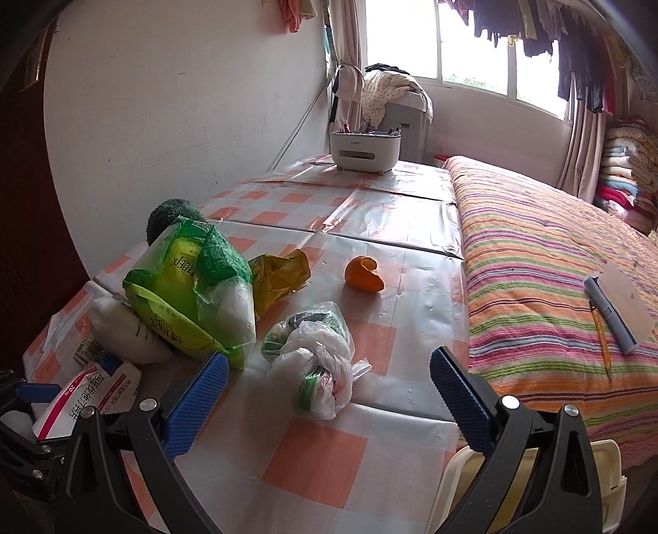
By what amount is the spot at pixel (x=326, y=118) deeper than the spot at pixel (x=291, y=110) (centimeters)? No need to be exact.
About 34 cm.
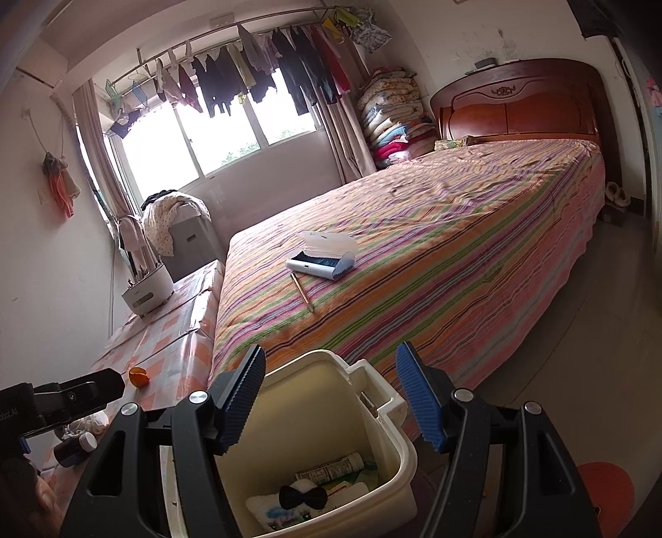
By what amount is the spot at pixel (x=286, y=70) deeper than the spot at pixel (x=447, y=216) (centimeters)? No need to be exact.
About 134 cm.
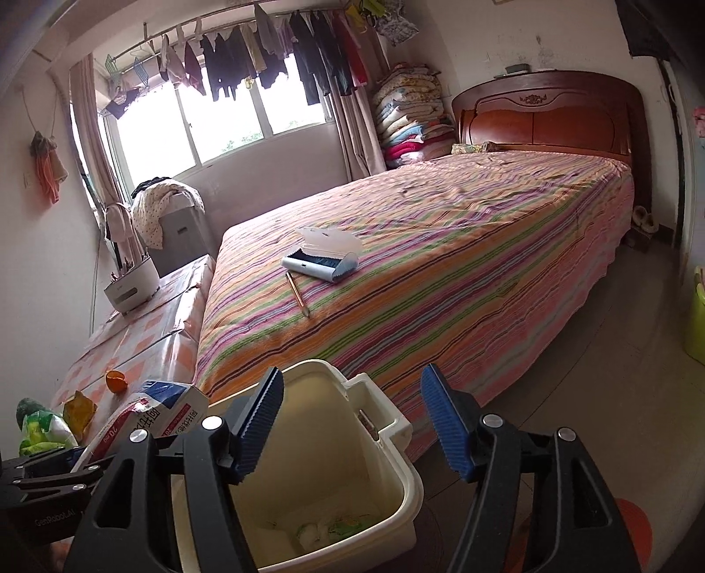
By what amount is the spot at pixel (x=222, y=314) deeper than the spot at pixel (x=417, y=501) (centimeters)? No need to be exact.
About 29 cm.
